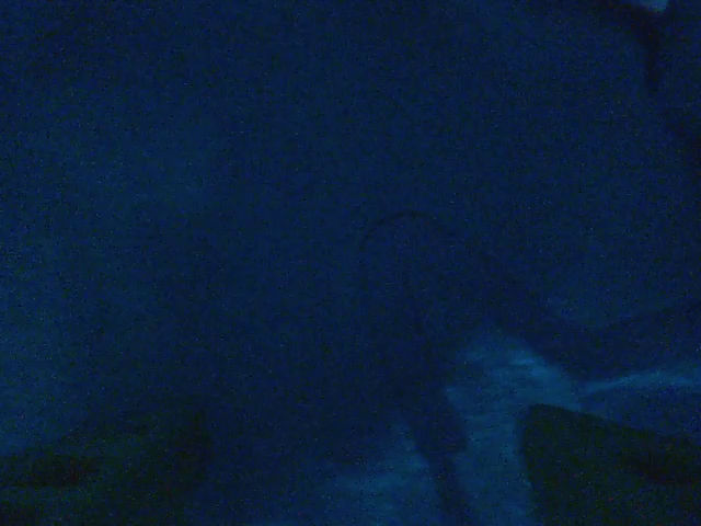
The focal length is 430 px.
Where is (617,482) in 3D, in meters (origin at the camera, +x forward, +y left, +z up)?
(0.061, -0.038, -0.031)

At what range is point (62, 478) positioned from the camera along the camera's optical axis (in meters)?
0.068

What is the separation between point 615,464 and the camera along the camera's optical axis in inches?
2.72

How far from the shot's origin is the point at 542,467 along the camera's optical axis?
0.247 feet

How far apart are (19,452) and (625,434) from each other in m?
0.114

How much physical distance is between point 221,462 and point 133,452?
0.083ft

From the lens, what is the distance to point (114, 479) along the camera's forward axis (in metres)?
0.063

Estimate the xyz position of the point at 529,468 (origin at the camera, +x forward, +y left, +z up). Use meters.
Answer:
(0.083, -0.035, -0.039)

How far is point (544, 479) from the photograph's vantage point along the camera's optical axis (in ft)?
0.244

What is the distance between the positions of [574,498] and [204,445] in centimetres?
6.8

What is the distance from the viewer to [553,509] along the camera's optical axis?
0.234 feet

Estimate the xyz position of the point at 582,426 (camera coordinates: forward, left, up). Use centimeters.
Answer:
(7.7, -4.2, -2.9)

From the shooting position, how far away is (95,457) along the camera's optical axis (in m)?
0.071

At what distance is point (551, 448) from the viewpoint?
0.073 m

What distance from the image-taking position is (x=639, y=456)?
70 mm
